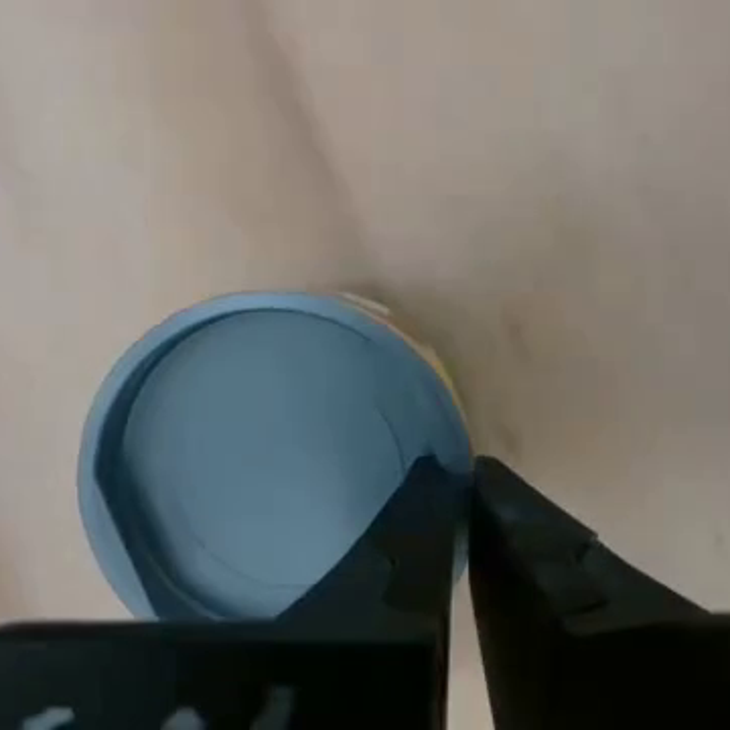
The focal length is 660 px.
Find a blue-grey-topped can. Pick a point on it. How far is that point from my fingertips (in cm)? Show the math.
Where the fingertips would meet: pixel (464, 481), depth ≈ 10.9 cm
Blue-grey-topped can: pixel (274, 404), depth ≈ 11.6 cm
Forward = object depth - fingertip depth = 11.6 - 10.9 = 0.7 cm
Right of the fingertips ≈ -3.3 cm
Down from the fingertips ≈ -1.2 cm
Distance = sqrt(forward^2 + right^2 + down^2) = sqrt(0.7^2 + (-3.3)^2 + (-1.2)^2) = 3.6 cm
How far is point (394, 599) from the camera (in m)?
0.06
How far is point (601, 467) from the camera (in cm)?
13.9
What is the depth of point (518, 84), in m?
0.13
